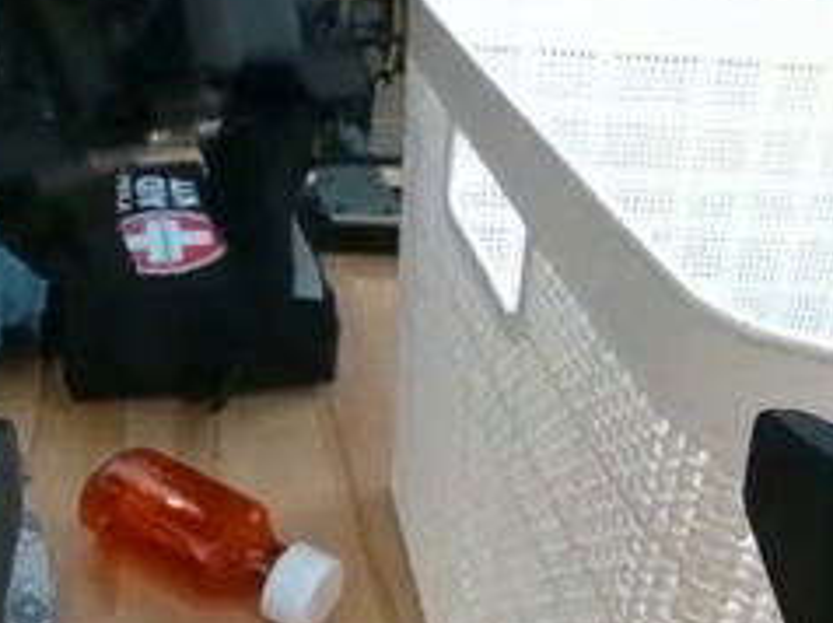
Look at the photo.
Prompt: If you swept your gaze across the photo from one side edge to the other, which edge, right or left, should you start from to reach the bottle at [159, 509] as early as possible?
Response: Left

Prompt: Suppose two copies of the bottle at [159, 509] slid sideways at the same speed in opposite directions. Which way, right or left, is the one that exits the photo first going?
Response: Left

